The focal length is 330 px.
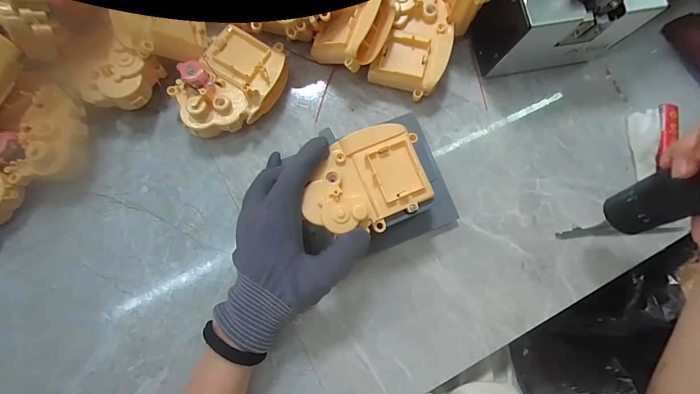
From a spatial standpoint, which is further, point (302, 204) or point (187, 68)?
point (187, 68)

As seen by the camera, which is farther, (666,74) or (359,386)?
(666,74)

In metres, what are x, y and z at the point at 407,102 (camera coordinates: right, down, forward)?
(0.056, -0.093, 0.321)

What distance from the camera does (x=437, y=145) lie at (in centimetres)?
31.6

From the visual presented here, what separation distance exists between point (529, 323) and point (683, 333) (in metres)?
0.100

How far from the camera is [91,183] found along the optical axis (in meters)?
0.282

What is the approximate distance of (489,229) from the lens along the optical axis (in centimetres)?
30.8

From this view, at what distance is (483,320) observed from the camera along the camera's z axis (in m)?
0.294

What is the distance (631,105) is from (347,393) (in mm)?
401

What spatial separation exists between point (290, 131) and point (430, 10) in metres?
0.167

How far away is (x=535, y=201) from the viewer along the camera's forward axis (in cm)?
31.8

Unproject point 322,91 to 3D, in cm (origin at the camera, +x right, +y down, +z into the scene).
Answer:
(-2.7, -10.2, 31.6)

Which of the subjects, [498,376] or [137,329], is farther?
[498,376]

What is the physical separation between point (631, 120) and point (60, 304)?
1.833ft

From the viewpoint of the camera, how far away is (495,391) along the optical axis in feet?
0.970

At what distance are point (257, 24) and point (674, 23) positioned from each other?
447 mm

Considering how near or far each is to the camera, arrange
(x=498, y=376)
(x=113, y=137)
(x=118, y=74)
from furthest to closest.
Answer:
(x=498, y=376), (x=113, y=137), (x=118, y=74)

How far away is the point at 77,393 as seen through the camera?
258 mm

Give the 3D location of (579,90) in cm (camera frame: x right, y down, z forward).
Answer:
(23.6, -11.0, 33.7)

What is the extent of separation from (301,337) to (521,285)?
20.5cm

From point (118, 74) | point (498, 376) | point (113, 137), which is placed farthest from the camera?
point (498, 376)

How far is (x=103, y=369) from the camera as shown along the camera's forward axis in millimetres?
264

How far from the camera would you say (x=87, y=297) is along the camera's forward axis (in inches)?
10.68
